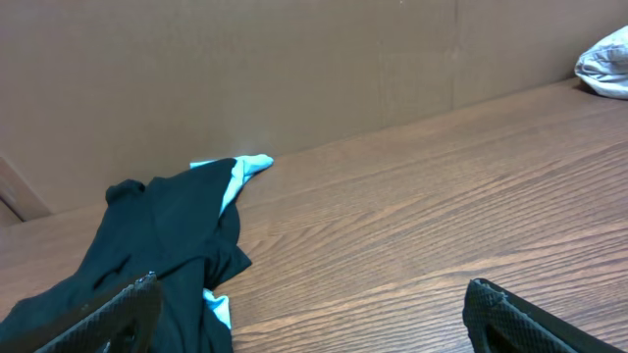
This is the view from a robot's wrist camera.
Prompt: Looking at the gripper, is the black garment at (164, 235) off to its left or its right?
Response: left

